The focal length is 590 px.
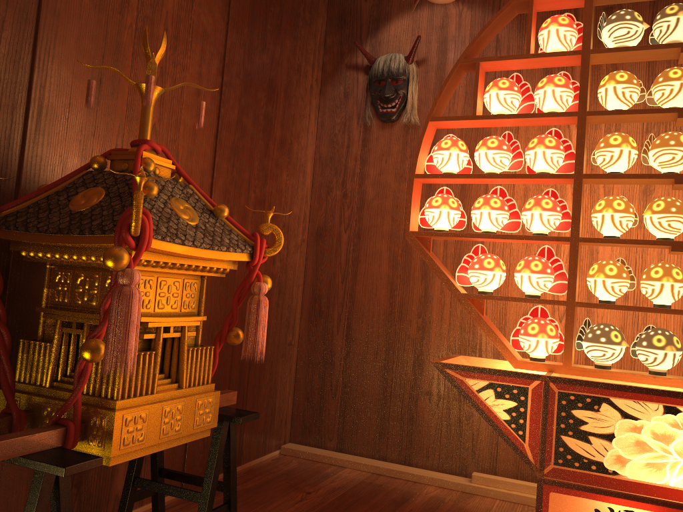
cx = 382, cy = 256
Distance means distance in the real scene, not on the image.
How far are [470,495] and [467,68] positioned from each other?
178 centimetres

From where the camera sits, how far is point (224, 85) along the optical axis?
240cm

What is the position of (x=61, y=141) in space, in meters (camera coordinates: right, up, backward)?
(-0.94, 0.33, -1.72)

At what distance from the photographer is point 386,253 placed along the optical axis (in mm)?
2945

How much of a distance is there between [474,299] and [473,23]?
58.4 inches

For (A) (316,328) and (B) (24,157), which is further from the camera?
(A) (316,328)

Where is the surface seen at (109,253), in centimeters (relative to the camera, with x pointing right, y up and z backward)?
(-57, 1, -123)

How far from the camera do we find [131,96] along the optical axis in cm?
196

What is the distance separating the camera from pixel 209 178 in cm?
235

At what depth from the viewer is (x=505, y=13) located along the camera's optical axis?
2203 millimetres

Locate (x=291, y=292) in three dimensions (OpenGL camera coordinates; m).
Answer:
(-0.46, -0.18, -2.99)

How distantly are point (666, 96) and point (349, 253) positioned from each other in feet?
5.32

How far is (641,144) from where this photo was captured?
8.38ft

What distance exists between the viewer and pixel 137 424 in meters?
1.39

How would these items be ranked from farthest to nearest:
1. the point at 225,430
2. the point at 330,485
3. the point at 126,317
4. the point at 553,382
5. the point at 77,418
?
1. the point at 330,485
2. the point at 553,382
3. the point at 225,430
4. the point at 77,418
5. the point at 126,317

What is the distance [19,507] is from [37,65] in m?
1.23

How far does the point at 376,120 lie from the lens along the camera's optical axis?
303cm

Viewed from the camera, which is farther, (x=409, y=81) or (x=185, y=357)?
(x=409, y=81)

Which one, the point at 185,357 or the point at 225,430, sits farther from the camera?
the point at 225,430

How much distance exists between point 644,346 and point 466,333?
3.17 ft

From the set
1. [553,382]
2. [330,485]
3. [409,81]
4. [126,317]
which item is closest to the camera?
[126,317]

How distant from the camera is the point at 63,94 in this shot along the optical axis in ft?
5.63

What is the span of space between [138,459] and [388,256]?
1.50 m
